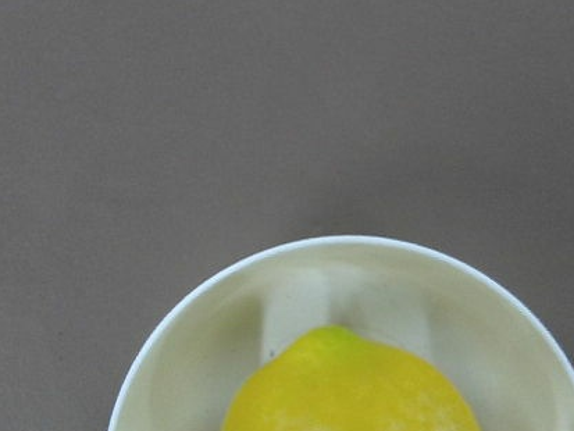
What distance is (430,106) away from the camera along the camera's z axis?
20.2 centimetres

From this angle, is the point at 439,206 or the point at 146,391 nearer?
the point at 146,391

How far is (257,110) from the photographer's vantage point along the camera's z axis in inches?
8.05

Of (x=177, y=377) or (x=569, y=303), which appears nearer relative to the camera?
(x=177, y=377)

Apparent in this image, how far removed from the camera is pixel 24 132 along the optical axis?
20.8cm

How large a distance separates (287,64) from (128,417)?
0.11 meters

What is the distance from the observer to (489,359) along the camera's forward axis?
183mm

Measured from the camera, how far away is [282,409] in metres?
0.15

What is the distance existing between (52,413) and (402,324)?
0.375 feet

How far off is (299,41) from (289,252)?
7.8 centimetres

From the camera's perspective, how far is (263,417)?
156 mm

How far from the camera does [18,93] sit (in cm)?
20.8

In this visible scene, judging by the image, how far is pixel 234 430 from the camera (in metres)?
0.16

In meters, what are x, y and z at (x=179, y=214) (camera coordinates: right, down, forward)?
(-0.034, 0.000, 0.207)

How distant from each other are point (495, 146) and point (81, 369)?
149 millimetres

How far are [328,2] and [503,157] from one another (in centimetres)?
7.4

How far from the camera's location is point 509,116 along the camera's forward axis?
0.20m

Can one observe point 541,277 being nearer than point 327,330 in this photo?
No

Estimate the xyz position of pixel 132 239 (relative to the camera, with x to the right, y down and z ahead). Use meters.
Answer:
(-0.049, 0.008, 0.207)

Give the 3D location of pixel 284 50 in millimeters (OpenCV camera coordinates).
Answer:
(-1, -53, 204)

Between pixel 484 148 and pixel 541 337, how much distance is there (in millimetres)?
65
